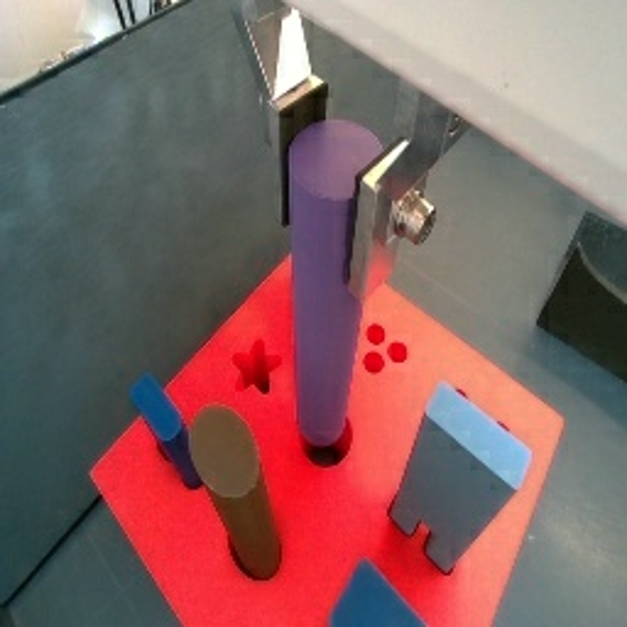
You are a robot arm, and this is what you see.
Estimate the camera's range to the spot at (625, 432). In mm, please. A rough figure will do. 309
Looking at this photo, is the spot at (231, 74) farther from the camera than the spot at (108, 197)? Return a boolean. True
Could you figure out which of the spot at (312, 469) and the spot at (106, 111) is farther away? spot at (106, 111)
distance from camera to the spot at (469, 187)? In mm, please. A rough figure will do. 462
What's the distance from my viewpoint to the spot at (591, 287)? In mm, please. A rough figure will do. 311
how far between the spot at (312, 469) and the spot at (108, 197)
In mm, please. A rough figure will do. 221
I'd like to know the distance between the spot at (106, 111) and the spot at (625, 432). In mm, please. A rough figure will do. 459
